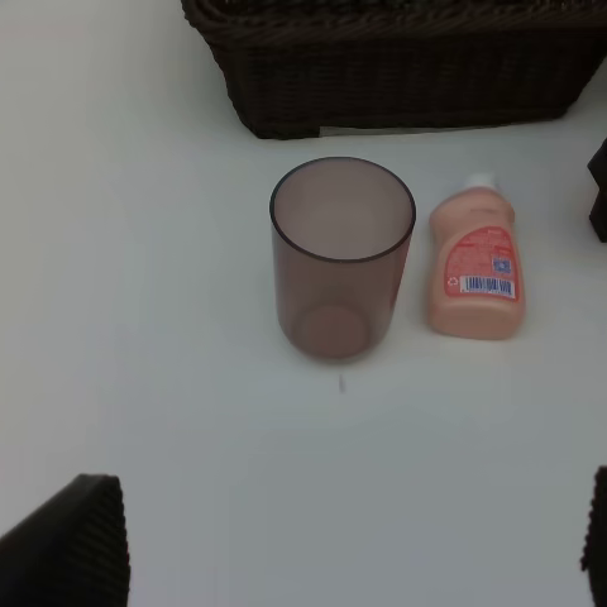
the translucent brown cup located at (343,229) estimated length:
10.6 centimeters
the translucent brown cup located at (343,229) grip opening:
6.1 centimeters
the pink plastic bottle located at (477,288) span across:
4.7 centimeters
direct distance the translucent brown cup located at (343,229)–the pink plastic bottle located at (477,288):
9.0 centimeters
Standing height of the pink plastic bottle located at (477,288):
3.0 centimeters
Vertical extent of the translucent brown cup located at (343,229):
9.6 centimeters
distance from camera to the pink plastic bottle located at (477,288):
41.8 centimeters
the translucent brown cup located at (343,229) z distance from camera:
37.3 centimeters
